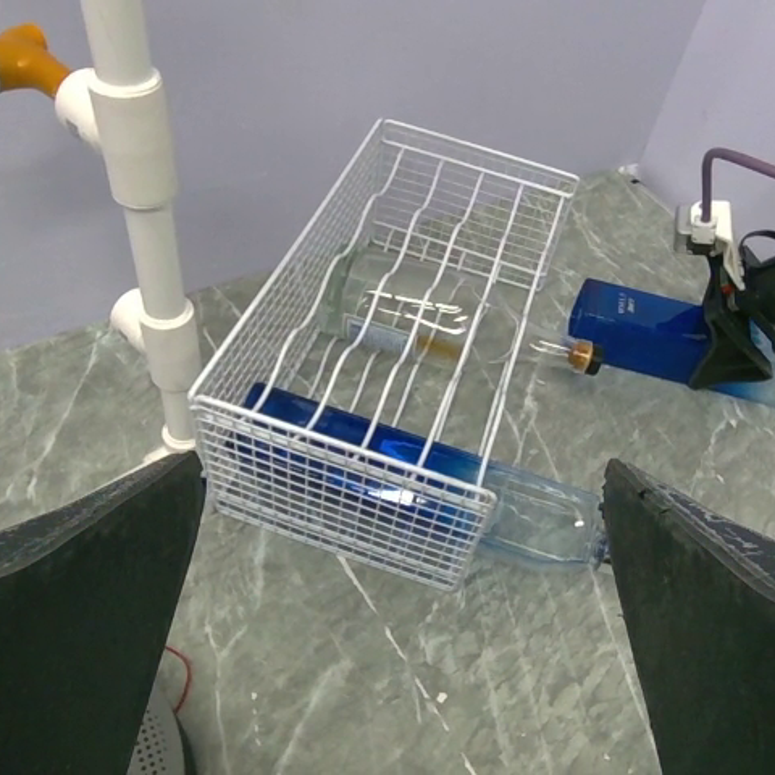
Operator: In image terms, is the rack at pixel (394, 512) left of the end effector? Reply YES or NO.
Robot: YES
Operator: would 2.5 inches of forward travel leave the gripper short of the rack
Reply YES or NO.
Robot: YES
